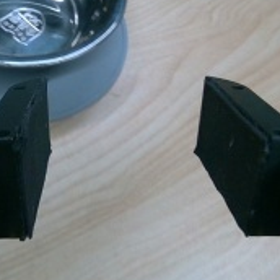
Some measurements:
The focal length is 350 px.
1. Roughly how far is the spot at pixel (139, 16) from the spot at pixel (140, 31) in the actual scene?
16 mm
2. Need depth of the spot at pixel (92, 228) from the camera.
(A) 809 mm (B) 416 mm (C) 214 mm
(C)
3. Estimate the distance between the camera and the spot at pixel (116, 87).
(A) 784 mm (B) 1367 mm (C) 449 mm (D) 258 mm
(D)
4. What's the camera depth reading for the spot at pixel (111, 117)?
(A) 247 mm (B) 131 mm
(A)
